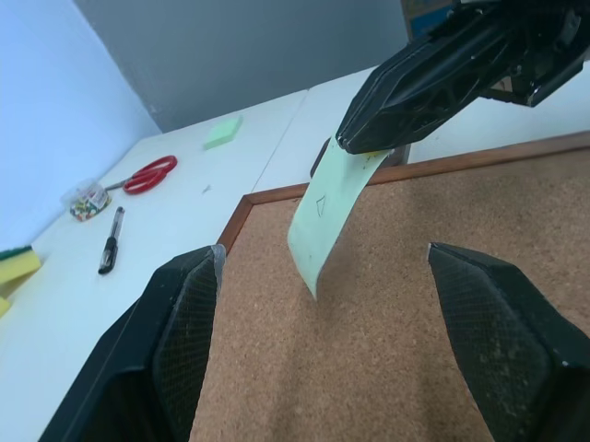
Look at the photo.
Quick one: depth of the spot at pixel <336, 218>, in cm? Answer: Roughly 16.0 centimeters
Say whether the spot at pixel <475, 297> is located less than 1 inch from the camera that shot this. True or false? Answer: False
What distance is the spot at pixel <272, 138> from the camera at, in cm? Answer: Roughly 48.4 centimeters
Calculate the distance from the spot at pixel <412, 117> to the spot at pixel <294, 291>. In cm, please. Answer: Roughly 13.8 centimeters
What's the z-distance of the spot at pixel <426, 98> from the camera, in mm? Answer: Roughly 126 millimeters
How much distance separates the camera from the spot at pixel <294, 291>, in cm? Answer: Roughly 23.2 centimeters
